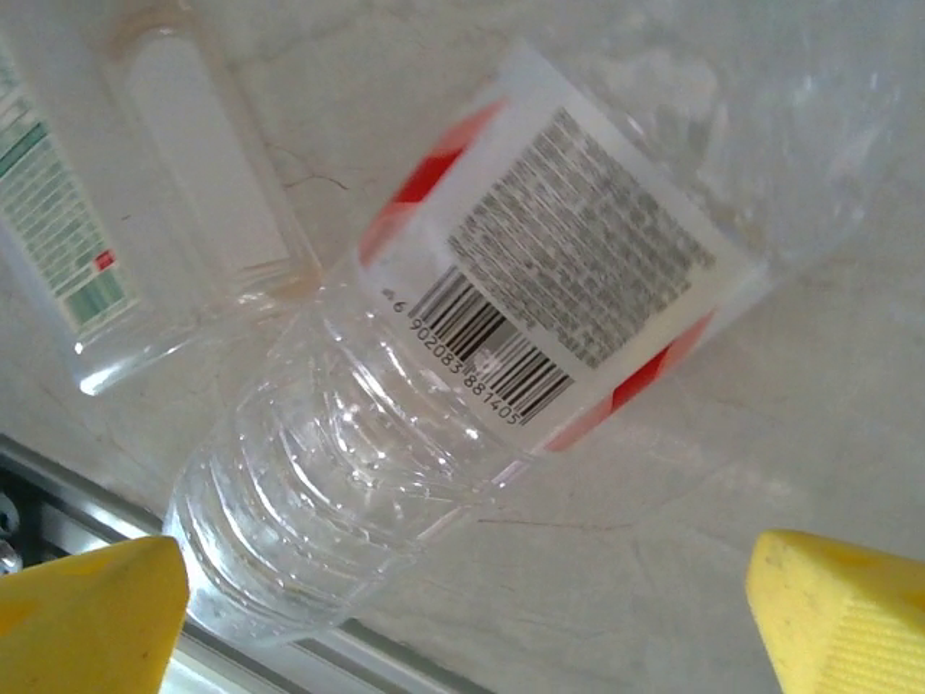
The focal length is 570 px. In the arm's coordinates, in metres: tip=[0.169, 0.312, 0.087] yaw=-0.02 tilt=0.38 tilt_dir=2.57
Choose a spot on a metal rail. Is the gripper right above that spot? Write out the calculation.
Metal rail: pixel (58, 493)
Where the gripper would land: (497, 504)
Offset right in the image ≈ -0.222 m
Offset up in the image ≈ -0.067 m
Image right, in the arm's axes = (cos(yaw), sin(yaw)) = (cos(-0.02), sin(-0.02)) = (1.000, -0.020)
Image up, in the arm's axes = (-sin(yaw), cos(yaw)) = (0.020, 1.000)
Move = offset right × image right + offset up × image up = -0.222 × (1.000, -0.020) + (-0.067) × (0.020, 1.000) = (-0.223, -0.063) m
Target = tip + move = (0.169, 0.312) + (-0.223, -0.063) = (-0.054, 0.249) m
Distance to move = √((-0.223)² + (-0.063)²) = 0.232 m
Lined up (within 0.02 m)? 0.232 ≥ 0.02, so no
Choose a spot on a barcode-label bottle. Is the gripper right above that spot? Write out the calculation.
Barcode-label bottle: pixel (506, 333)
Where the gripper would land: (497, 504)
Offset right in the image ≈ 0.003 m
Offset up in the image ≈ 0.036 m
Image right, in the arm's axes = (cos(yaw), sin(yaw)) = (cos(-0.02), sin(-0.02)) = (1.000, -0.020)
Image up, in the arm's axes = (-sin(yaw), cos(yaw)) = (0.020, 1.000)
Move = offset right × image right + offset up × image up = 0.003 × (1.000, -0.020) + 0.036 × (0.020, 1.000) = (0.004, 0.036) m
Target = tip + move = (0.169, 0.312) + (0.004, 0.036) = (0.173, 0.348) m
Distance to move = √(0.004² + 0.036²) = 0.036 m
Lined up (within 0.02 m)? 0.036 ≥ 0.02, so no
